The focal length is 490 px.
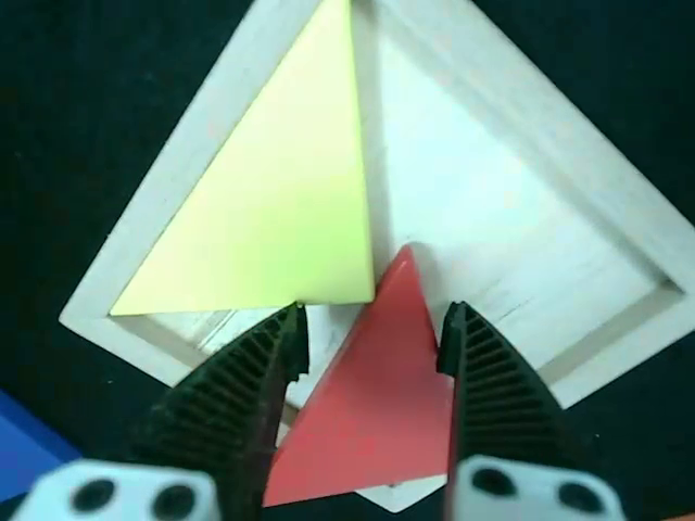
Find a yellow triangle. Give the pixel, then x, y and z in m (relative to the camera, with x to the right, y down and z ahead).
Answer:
(282,206), at (-0.014, -0.011, 0.117)

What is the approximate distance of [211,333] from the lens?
0.14 meters

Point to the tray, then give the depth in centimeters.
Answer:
[186, 163], 11.2 centimeters

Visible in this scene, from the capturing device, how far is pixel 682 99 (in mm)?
106

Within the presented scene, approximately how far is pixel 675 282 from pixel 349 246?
0.08m

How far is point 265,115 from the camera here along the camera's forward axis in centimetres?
10.7

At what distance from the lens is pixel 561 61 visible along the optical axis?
10.3 cm

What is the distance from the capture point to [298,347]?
11.8 centimetres

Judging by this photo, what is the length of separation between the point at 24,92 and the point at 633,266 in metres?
0.15

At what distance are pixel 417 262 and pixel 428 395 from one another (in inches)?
1.56

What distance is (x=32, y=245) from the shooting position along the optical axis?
0.13 meters

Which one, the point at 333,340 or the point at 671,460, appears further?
the point at 671,460

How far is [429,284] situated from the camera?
128mm

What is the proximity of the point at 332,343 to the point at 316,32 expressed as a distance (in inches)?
3.21

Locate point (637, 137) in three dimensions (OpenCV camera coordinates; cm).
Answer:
(6.6, -2.6, 11.1)

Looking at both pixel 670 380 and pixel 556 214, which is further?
pixel 670 380

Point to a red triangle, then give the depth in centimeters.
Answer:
[375, 402], 13.9 centimeters

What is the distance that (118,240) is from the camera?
0.401 feet

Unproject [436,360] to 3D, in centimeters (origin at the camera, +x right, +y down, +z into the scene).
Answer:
(2.5, 2.8, 12.8)

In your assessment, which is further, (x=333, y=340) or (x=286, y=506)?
(x=286, y=506)
